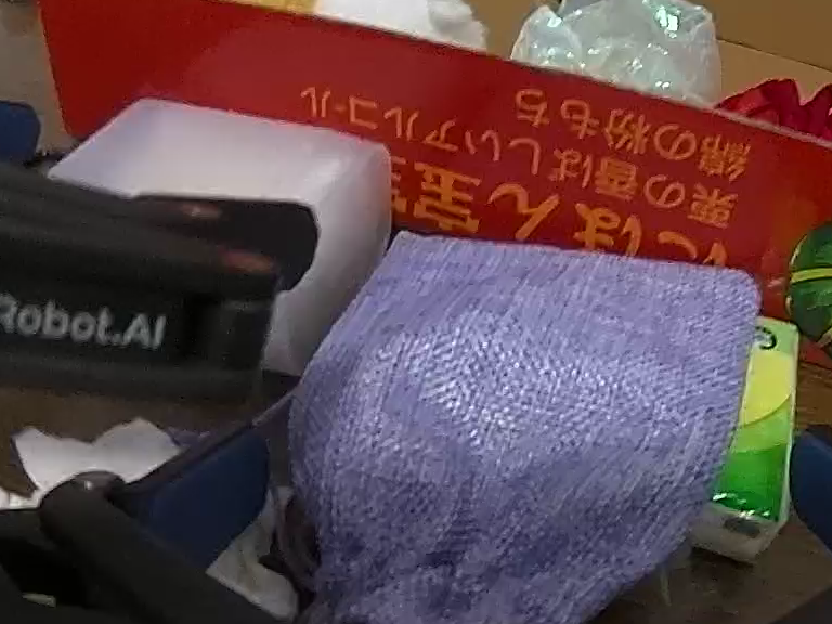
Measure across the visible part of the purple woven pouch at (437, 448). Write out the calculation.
Real size ≈ 8.2 cm
Endpoints: (290, 430), (711, 482)
Size in the image = √((711 − 290)² + (482 − 430)²) = 424 px
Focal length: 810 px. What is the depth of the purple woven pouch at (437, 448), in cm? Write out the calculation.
Distance = focal length × real size / size in the image = 810 × 8.2 / 424 = 15.7 cm
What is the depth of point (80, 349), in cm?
8.2
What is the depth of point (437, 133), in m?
0.211
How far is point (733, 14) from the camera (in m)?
0.388
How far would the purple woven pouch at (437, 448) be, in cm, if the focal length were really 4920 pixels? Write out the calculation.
Distance = focal length × real size / size in the image = 4920 × 8.2 / 424 = 95.2 cm
